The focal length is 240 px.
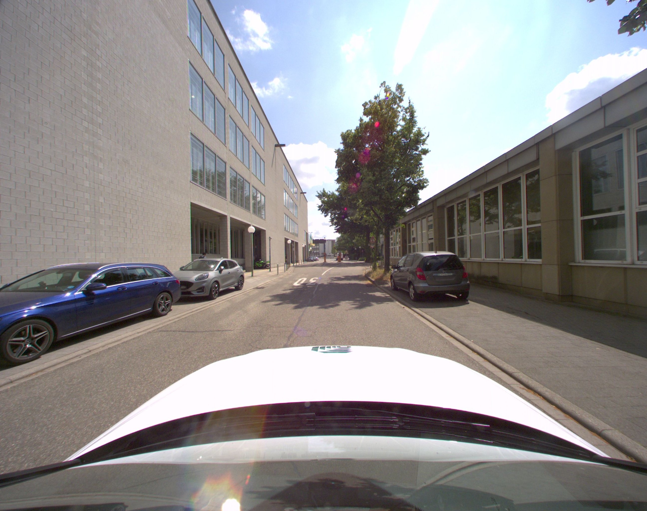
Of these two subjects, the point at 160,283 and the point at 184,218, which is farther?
the point at 184,218

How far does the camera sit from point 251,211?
24626 mm

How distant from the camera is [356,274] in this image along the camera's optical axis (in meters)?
19.2

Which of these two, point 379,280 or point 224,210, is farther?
point 224,210

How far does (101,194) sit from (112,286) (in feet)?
18.8

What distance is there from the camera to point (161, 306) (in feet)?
21.3

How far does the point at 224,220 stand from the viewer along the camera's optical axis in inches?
746

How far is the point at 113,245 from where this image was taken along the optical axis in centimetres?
913

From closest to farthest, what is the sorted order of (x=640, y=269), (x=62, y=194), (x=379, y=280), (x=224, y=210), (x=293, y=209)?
(x=640, y=269), (x=62, y=194), (x=379, y=280), (x=224, y=210), (x=293, y=209)

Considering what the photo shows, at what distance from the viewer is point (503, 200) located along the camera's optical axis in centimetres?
998

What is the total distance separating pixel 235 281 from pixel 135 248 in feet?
13.7

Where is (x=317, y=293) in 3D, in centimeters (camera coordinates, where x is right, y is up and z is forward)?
(-43, -159, 998)

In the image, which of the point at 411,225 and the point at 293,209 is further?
the point at 293,209

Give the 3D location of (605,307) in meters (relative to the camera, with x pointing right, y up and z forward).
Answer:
(6.81, -1.29, 5.95)

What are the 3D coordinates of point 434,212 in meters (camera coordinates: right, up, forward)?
(6.53, 2.49, 14.88)

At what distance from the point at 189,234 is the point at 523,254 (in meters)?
15.9

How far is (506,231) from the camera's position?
10056 millimetres

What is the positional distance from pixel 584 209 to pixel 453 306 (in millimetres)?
4854

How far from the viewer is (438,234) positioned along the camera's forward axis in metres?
14.5

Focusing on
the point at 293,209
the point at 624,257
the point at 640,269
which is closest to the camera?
the point at 640,269

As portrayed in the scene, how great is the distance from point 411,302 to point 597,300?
4.46 m

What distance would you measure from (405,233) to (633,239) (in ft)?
54.9

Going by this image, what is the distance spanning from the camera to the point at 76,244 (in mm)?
7768
